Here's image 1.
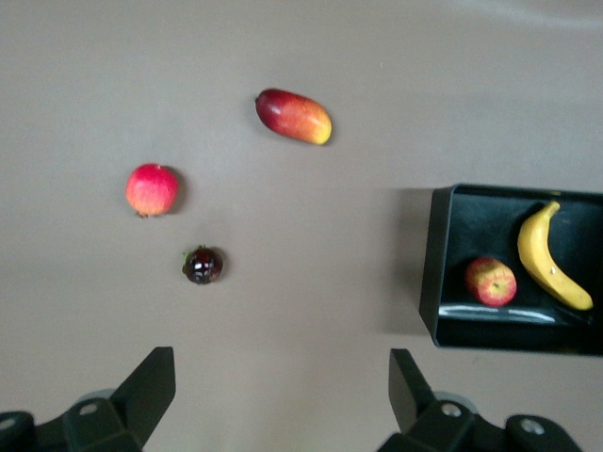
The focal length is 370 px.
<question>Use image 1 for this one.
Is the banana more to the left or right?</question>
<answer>Right</answer>
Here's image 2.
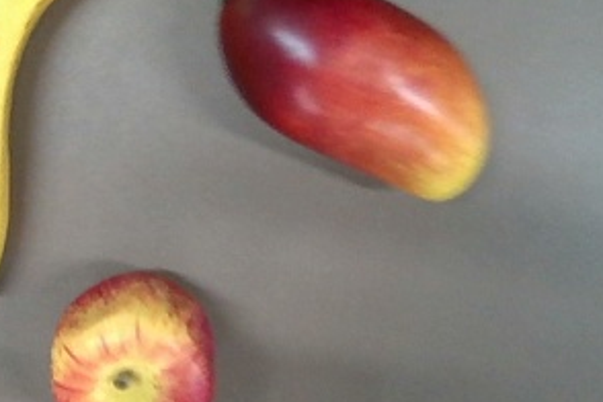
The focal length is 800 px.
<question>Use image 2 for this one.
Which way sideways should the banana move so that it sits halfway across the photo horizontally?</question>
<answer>Right</answer>
